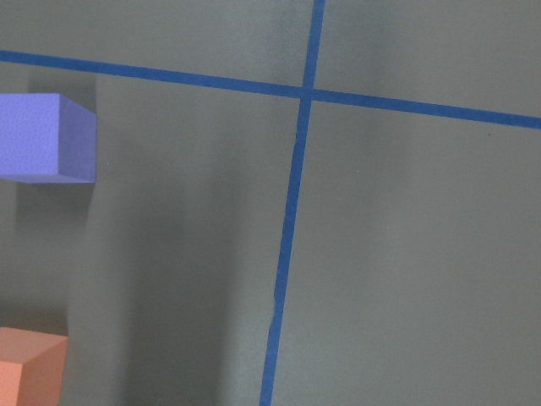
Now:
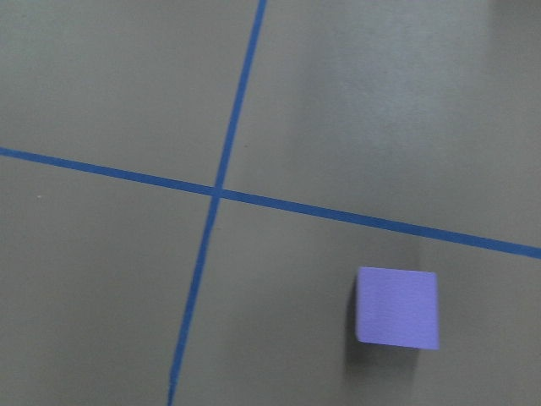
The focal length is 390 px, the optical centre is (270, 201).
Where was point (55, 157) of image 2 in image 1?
out of view
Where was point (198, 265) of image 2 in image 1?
out of view
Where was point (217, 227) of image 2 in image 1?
out of view
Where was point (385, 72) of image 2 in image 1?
out of view
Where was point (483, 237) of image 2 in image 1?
[210, 75]
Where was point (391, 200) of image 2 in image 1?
[112, 39]
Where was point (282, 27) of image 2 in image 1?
out of view
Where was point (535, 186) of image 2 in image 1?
[265, 15]
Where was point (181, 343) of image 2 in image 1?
out of view
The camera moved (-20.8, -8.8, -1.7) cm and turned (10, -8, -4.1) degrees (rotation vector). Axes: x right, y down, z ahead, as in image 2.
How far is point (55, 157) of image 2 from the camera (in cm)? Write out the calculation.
Same point in image 1: out of view, so can't triangulate
Depth by eye ≈ 47.0 cm
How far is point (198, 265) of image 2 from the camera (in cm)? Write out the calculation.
Same point in image 1: out of view, so can't triangulate
Depth by eye ≈ 41.8 cm
